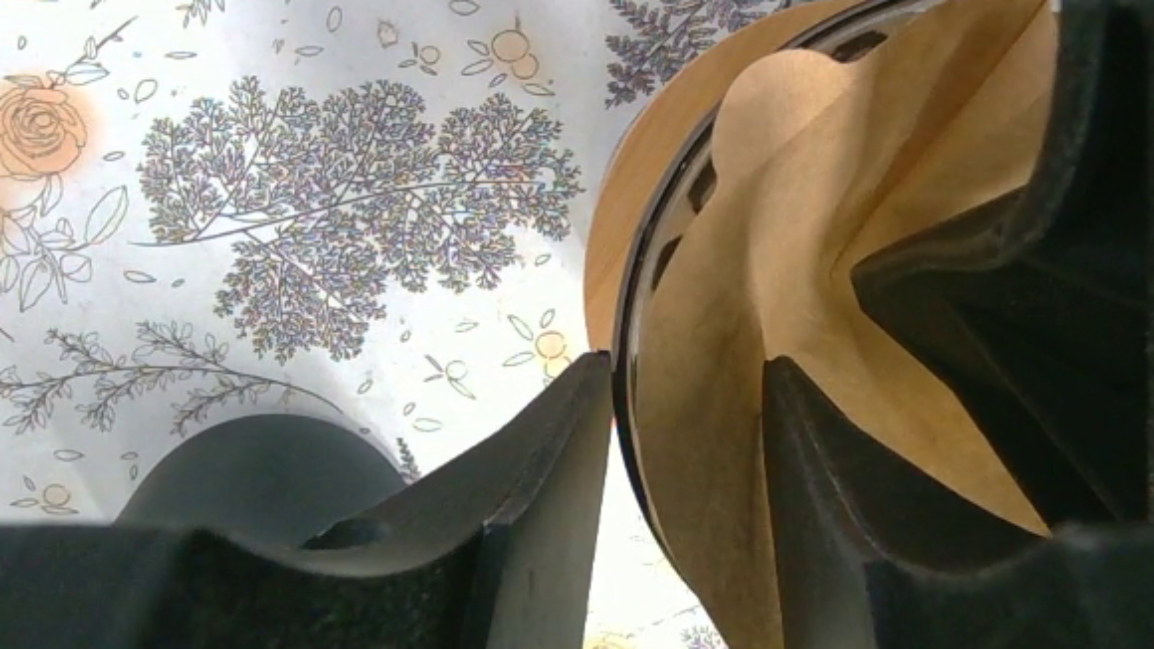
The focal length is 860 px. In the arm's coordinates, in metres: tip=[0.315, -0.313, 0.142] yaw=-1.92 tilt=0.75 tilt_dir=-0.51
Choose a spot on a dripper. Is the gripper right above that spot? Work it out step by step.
Dripper: at (769, 253)
Spot straight below the gripper: (688, 369)
Gap right in the picture ≈ 0.011 m
Gap up in the picture ≈ 0.022 m
Picture right, in the arm's axes = (cos(yaw), sin(yaw)) = (cos(-1.92), sin(-1.92)) = (-0.342, -0.940)
Picture up, in the arm's axes = (-sin(yaw), cos(yaw)) = (0.940, -0.342)
Move = gap right × picture right + gap up × picture up = 0.011 × (-0.342, -0.940) + 0.022 × (0.940, -0.342) = (0.017, -0.018) m
Goal = tip + move = (0.315, -0.313) + (0.017, -0.018) = (0.332, -0.331) m
Distance to move = √(0.017² + (-0.018)²) = 0.025 m
Lined up (within 0.02 m)? 0.025 ≥ 0.02, so no
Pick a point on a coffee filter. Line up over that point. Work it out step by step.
Coffee filter: at (848, 174)
Spot straight below the gripper: (688, 369)
Gap right in the picture ≈ 0.022 m
Gap up in the picture ≈ 0.035 m
Picture right, in the arm's axes = (cos(yaw), sin(yaw)) = (cos(-1.92), sin(-1.92)) = (-0.342, -0.940)
Picture up, in the arm's axes = (-sin(yaw), cos(yaw)) = (0.940, -0.342)
Move = gap right × picture right + gap up × picture up = 0.022 × (-0.342, -0.940) + 0.035 × (0.940, -0.342) = (0.025, -0.033) m
Goal = tip + move = (0.315, -0.313) + (0.025, -0.033) = (0.340, -0.346) m
Distance to move = √(0.025² + (-0.033)²) = 0.041 m
Lined up before the move (within 0.02 m)? 0.041 ≥ 0.02, so no
